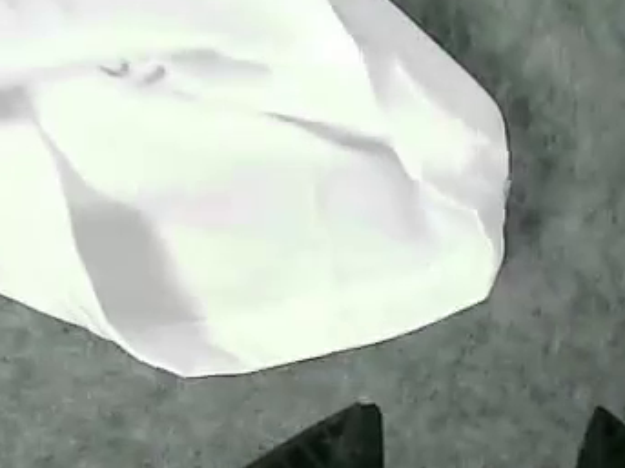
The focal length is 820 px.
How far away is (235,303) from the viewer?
232 mm

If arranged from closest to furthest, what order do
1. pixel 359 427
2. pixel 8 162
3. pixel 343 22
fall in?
1. pixel 359 427
2. pixel 343 22
3. pixel 8 162

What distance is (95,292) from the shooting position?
227 mm

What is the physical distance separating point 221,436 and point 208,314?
43 mm

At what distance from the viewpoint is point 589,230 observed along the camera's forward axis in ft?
0.736

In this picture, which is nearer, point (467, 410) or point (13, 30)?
point (13, 30)

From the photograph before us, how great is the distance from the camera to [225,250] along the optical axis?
23.0cm

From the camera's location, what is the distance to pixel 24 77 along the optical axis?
8.78 inches

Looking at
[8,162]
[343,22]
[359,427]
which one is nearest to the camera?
[359,427]

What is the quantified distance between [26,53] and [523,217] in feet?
0.438

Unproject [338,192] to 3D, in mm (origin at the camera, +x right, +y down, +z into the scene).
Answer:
(7, -11, 221)

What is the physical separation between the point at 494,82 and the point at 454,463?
4.56 inches

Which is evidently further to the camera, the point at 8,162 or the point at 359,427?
the point at 8,162

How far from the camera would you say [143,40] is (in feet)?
0.702

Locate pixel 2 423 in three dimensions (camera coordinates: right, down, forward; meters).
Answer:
(-0.091, 0.057, 0.257)

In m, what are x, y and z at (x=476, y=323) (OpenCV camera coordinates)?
(0.047, 0.026, 0.235)

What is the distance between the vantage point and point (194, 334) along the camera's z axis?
0.764 feet

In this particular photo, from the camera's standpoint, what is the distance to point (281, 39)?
20.9 centimetres

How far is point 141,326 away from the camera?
230 millimetres

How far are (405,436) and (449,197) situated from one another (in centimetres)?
8.0

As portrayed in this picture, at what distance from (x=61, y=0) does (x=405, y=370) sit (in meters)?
0.132

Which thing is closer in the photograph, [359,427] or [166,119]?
[359,427]
